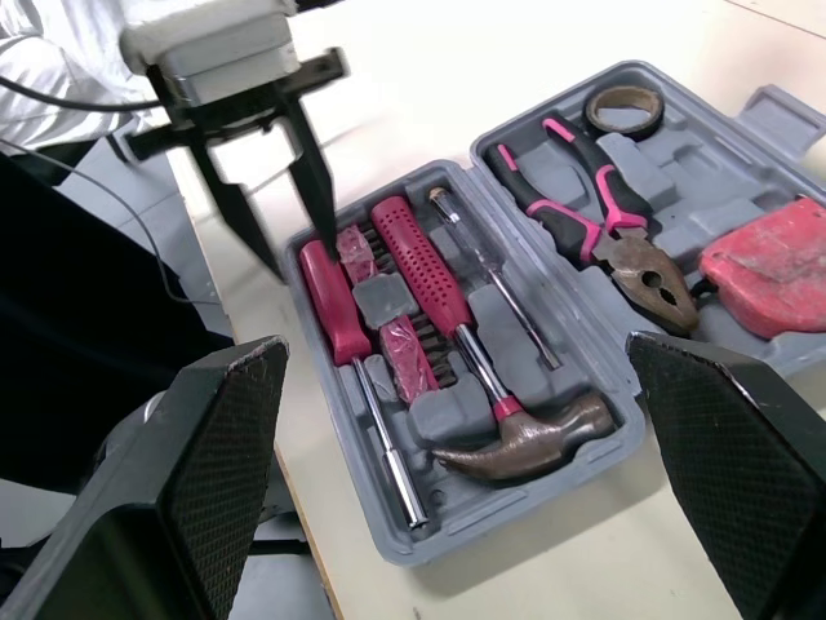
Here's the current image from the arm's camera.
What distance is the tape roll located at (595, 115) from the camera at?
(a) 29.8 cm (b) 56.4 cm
a
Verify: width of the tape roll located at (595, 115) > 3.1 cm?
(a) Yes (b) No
a
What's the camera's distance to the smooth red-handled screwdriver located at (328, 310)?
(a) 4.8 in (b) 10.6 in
b
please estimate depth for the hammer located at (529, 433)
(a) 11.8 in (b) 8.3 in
b
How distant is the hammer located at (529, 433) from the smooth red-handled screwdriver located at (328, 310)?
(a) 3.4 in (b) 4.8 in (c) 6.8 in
b
